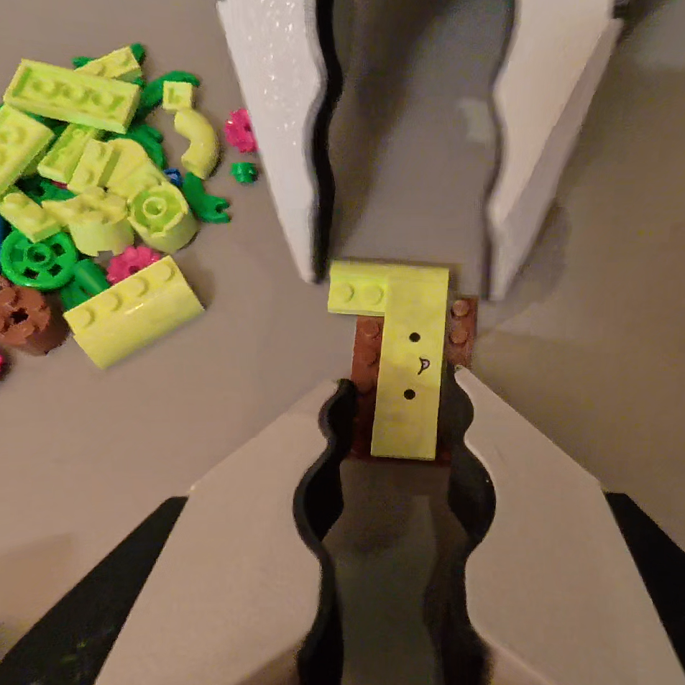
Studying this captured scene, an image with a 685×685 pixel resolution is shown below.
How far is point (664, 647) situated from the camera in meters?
0.061

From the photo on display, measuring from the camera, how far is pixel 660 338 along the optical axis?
157mm

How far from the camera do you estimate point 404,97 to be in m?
0.194

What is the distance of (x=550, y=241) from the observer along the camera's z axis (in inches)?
6.73

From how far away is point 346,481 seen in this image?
0.491ft

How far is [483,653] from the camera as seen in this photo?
6.3 cm

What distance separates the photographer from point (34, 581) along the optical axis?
0.483 feet

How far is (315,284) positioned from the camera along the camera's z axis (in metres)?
0.172

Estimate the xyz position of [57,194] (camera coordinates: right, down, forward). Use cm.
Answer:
(-7.8, -3.8, 18.4)

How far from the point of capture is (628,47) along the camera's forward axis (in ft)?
0.636
